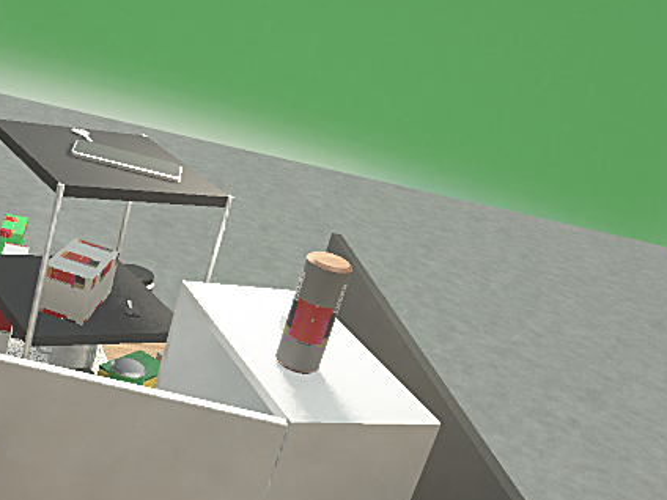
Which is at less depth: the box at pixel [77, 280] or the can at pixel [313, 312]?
The can
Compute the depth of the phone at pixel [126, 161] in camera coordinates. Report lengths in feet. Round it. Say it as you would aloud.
Four feet
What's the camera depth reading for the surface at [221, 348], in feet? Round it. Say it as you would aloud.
Four feet
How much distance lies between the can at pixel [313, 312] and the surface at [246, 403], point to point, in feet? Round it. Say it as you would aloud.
One foot
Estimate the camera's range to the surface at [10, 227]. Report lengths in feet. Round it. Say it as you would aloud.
Five feet
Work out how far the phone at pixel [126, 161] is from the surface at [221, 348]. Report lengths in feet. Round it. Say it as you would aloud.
One foot
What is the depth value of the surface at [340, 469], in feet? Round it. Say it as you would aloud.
Three feet
